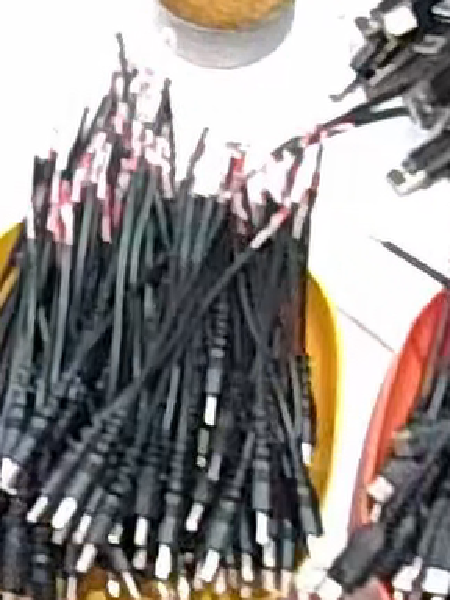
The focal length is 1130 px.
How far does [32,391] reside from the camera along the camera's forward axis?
1.194ft

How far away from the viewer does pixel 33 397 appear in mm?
363

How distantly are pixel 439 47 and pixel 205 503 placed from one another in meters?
0.202

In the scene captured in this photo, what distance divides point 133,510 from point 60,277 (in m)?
0.080

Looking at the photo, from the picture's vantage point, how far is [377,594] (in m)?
0.369

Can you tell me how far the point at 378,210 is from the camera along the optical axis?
1.478 ft

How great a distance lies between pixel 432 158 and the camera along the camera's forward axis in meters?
0.447

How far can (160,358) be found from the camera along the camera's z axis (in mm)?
367

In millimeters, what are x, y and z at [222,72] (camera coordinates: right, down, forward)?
(-1, -97, 475)

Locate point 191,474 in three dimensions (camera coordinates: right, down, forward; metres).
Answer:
(-0.011, 0.053, 0.357)

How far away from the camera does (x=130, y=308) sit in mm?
379

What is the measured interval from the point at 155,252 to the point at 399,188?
118 millimetres

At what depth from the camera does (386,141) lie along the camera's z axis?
1.477ft

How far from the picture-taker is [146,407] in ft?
1.193

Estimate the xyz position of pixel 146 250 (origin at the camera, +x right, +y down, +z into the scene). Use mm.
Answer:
(-27, -17, 384)
